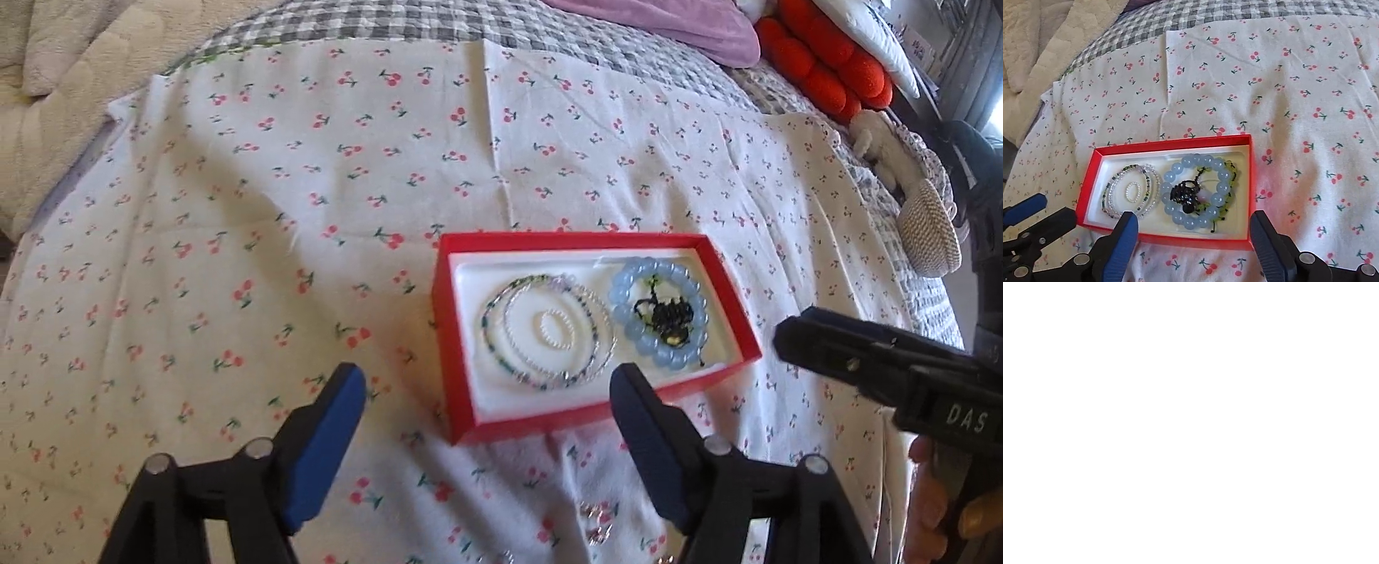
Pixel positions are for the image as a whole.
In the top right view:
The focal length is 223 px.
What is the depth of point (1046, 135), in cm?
43.9
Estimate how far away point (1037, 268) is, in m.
0.255
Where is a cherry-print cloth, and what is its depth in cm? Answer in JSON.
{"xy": [1356, 121], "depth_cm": 19.4}
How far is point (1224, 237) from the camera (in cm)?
17.1
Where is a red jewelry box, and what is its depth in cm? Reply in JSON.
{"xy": [1251, 179], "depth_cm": 16.9}
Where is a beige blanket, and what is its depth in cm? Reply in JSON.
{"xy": [1049, 12], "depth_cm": 51.4}
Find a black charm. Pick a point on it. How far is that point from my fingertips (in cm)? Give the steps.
Where the fingertips would meet: pixel (1196, 219), depth ~ 12.9 cm
Black charm: pixel (1184, 193), depth ~ 19.4 cm
Ahead = object depth - fingertip depth = 19.4 - 12.9 = 6.5 cm
Right of the fingertips ~ -1.0 cm
Down from the fingertips ~ -0.6 cm
Total distance = sqrt(ahead**2 + right**2 + down**2) = sqrt(6.5**2 + (-1.0)**2 + (-0.6)**2) = 6.6 cm
